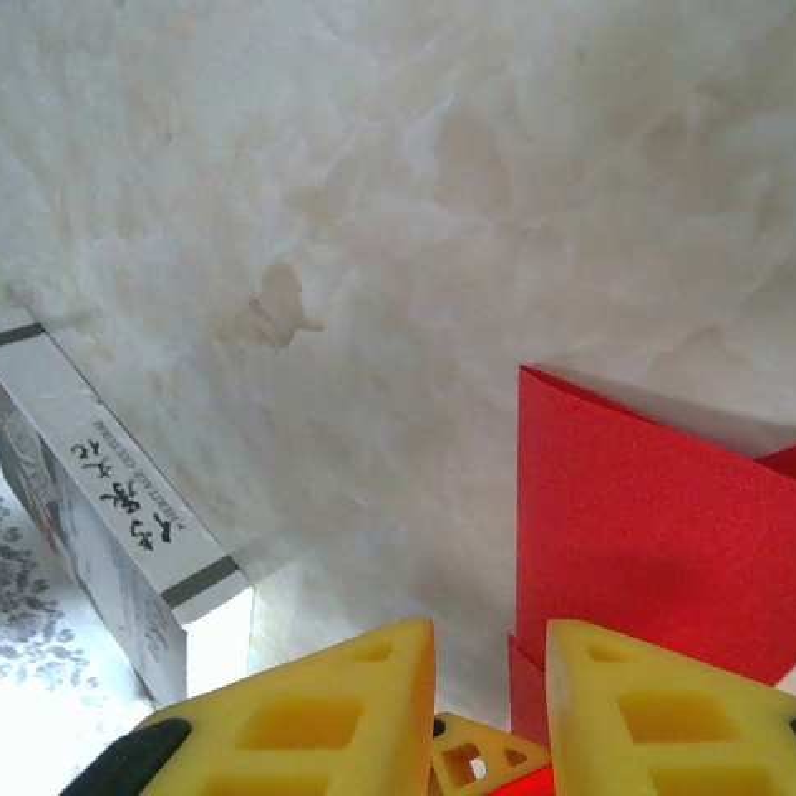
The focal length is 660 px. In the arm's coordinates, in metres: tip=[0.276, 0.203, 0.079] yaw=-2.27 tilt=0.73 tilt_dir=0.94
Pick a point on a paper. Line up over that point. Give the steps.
Paper: at (670, 531)
Where the gripper would land: (702, 456)
Gap right in the picture ≈ -0.004 m
Gap up in the picture ≈ -0.022 m
Picture right, in the arm's axes = (cos(yaw), sin(yaw)) = (cos(-2.27), sin(-2.27)) = (-0.644, -0.765)
Picture up, in the arm's axes = (-sin(yaw), cos(yaw)) = (0.765, -0.644)
Move = gap right × picture right + gap up × picture up = -0.004 × (-0.644, -0.765) + (-0.022) × (0.765, -0.644) = (-0.014, 0.017) m
Goal = tip + move = (0.276, 0.203) + (-0.014, 0.017) = (0.262, 0.220) m
Distance to move = √((-0.014)² + 0.017²) = 0.022 m
Lined up already (within 0.02 m)? 0.022 ≥ 0.02, so no
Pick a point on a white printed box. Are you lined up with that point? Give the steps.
White printed box: at (105, 498)
Where the gripper would land: (702, 456)
Gap right in the picture ≈ -0.315 m
Gap up in the picture ≈ -0.145 m
Picture right, in the arm's axes = (cos(yaw), sin(yaw)) = (cos(-2.27), sin(-2.27)) = (-0.644, -0.765)
Picture up, in the arm's axes = (-sin(yaw), cos(yaw)) = (0.765, -0.644)
Move = gap right × picture right + gap up × picture up = -0.315 × (-0.644, -0.765) + (-0.145) × (0.765, -0.644) = (0.092, 0.334) m
Goal = tip + move = (0.276, 0.203) + (0.092, 0.334) = (0.368, 0.537) m
Distance to move = √(0.092² + 0.334²) = 0.346 m
Lined up (within 0.02 m)? 0.346 ≥ 0.02, so no
